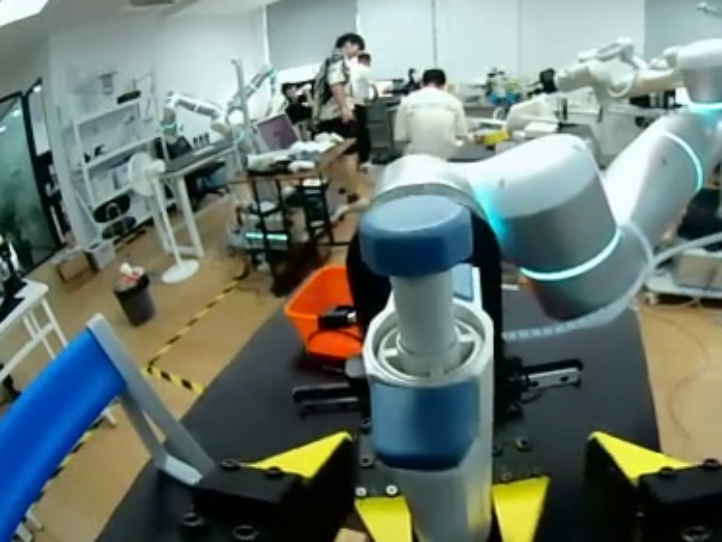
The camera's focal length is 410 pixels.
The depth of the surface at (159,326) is 2.4 m.
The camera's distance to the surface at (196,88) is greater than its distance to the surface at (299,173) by 2.9 m.
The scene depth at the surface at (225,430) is 0.6 m.
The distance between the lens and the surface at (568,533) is 0.3 m.
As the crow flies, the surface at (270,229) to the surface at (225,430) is 2.3 m.
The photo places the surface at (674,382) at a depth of 1.3 m.
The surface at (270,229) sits 2.8 m from the camera.
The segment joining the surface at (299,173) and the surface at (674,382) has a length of 2.0 m.
